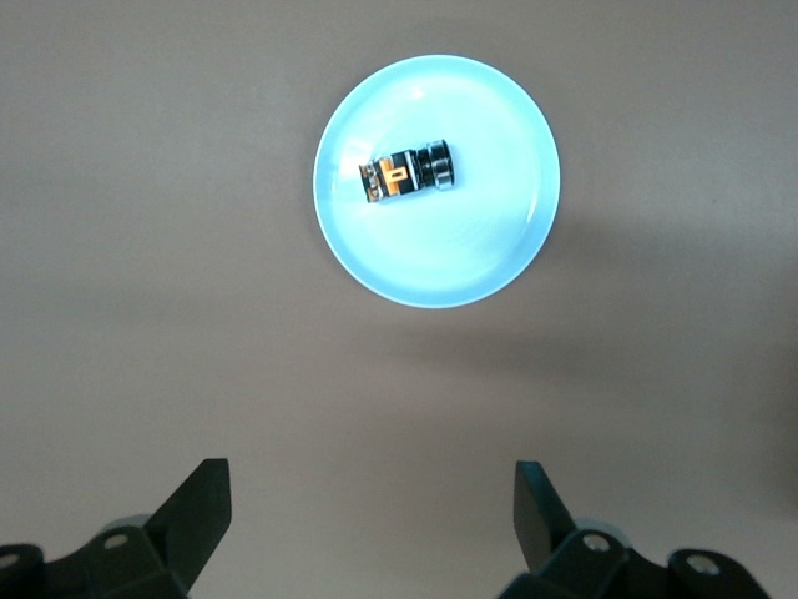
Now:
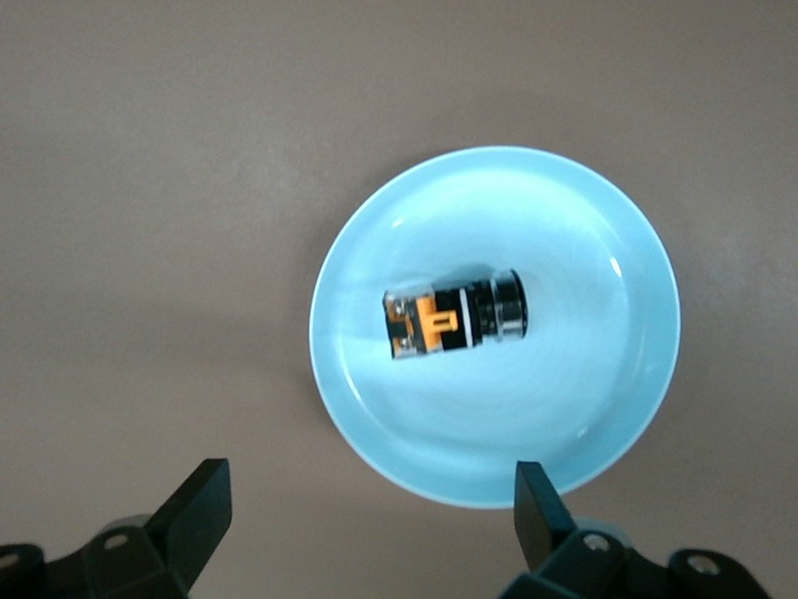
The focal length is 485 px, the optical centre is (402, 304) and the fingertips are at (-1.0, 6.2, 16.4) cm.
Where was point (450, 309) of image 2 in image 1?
[401, 165]
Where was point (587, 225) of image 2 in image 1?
[494, 106]
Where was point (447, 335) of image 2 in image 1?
[401, 183]
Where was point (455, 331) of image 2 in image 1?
[406, 179]
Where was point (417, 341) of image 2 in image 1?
[382, 189]
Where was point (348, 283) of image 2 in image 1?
[336, 164]
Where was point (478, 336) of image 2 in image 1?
[421, 182]
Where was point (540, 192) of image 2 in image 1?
[459, 86]
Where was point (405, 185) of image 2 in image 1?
[368, 89]
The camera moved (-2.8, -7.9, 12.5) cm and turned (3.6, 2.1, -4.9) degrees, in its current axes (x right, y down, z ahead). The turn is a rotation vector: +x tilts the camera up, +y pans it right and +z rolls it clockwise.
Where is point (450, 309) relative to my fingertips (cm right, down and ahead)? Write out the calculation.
In image 1: (401, 165)
Lens distortion: small
Corrected for the turn = (401, 165) rotated by (-3.6, -2.1, 4.9) degrees = (394, 197)
Disparity in y = 197 − 309 = -112 px
Pixels from centre = 197 − 304 = -107 px
Depth = (focal length × move down − pixels from centre × move ahead) / disparity = (485 × (-7.9) − (-107) × 12.5) / (-112) = (-3831.5 − (-1337.5)) / (-112) = -2494 / (-112) = 22.3 cm
Right of the camera = (x − centre x) × depth / focal length = (450 − 402) × 22.3 / 485 = 2.2 cm
Down from the camera = (y − centre y) × depth / focal length = (309 − 304) × 22.3 / 485 = 0.2 cm
From the fingertips = (right, down, depth) − fingertips = (2.2, 0.2, 22.3) − (-1.0, 6.2, 16.4) = (3.2, -6.0, 5.9) cm
Between the fingers? no
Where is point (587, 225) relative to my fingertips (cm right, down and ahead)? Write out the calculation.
In image 1: (494, 106)
Lens distortion: small
Corrected for the turn = (494, 106) rotated by (-3.6, -2.1, 4.9) degrees = (489, 149)
Disparity in x = 489 − 587 = -98 px
Pixels from centre = 489 − 402 = 87 px
Depth = (focal length × move right − pixels from centre × move ahead) / disparity = (485 × (-2.8) − 87 × 12.5) / (-98) = (-1358 − 1087.5) / (-98) = -2445.5 / (-98) = 25.0 cm
Right of the camera = (x − centre x) × depth / focal length = (587 − 402) × 25.0 / 485 = 9.5 cm
Down from the camera = (y − centre y) × depth / focal length = (225 − 304) × 25.0 / 485 = -4.1 cm
From the fingertips = (right, down, depth) − fingertips = (9.5, -4.1, 25.0) − (-1.0, 6.2, 16.4) = (10.5, -10.3, 8.6) cm
Between the fingers? no
